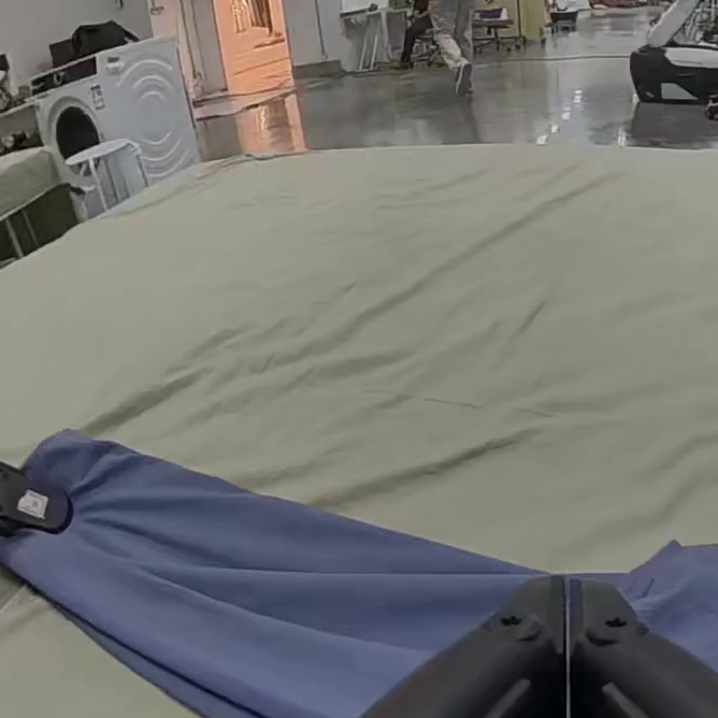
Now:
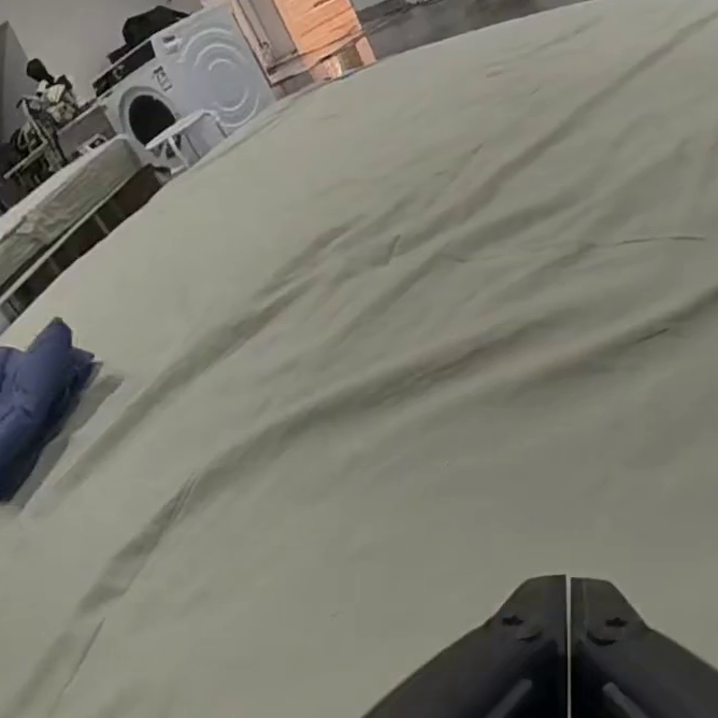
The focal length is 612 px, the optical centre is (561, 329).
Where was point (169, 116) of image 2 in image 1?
[94, 136]
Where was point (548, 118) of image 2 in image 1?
[410, 272]
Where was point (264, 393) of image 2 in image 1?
[159, 457]
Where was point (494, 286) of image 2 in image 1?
[333, 414]
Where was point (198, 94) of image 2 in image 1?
[126, 121]
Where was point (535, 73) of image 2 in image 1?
[416, 218]
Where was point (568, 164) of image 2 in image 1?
[411, 322]
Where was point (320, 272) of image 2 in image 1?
[211, 367]
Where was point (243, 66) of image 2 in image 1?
[173, 102]
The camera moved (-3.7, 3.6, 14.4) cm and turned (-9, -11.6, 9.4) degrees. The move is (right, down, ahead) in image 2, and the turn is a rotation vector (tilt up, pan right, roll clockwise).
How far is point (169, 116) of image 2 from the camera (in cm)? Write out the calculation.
Match in image 1: (94, 136)
Lens distortion: too large to triangulate
Depth ≈ 230.9 cm
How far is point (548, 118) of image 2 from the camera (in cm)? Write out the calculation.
Match in image 1: (410, 272)
Lens distortion: too large to triangulate
Depth ≈ 52.1 cm
